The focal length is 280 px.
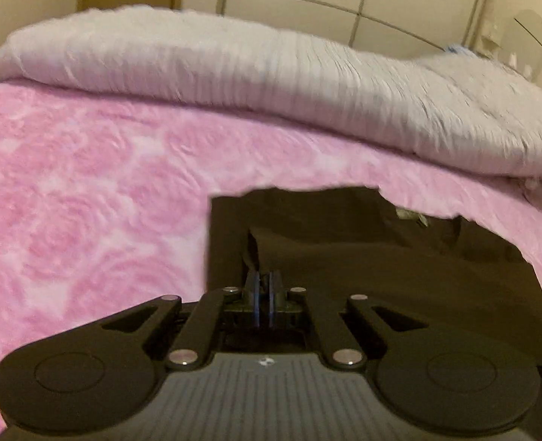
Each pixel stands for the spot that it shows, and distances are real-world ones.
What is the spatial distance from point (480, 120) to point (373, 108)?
27.8 centimetres

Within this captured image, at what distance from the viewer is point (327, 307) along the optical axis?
91 millimetres

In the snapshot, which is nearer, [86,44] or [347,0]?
[86,44]

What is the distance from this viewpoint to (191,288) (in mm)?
232

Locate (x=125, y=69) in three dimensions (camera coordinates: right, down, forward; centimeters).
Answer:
(-26.2, -27.0, 39.7)

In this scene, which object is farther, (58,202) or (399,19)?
(399,19)

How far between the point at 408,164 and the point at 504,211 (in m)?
0.259

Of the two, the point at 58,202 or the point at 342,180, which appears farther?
the point at 342,180

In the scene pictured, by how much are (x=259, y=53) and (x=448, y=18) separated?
157.7 centimetres

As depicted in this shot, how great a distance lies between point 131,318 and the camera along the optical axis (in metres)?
0.079

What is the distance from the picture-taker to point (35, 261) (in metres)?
0.202

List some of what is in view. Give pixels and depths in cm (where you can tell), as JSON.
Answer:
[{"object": "dark brown garment", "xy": [402, 269]}, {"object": "pink rose-patterned blanket", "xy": [82, 202], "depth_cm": 26.5}, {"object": "folded white ribbed duvet", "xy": [271, 81], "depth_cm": 41.4}]

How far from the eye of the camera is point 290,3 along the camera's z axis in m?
1.319

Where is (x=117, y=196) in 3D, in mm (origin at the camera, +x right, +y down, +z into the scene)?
(-176, -27, 284)

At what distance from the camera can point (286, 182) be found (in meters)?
0.355

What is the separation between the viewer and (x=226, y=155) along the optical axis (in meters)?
0.373

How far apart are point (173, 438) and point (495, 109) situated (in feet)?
2.509

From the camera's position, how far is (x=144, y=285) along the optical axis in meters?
0.224
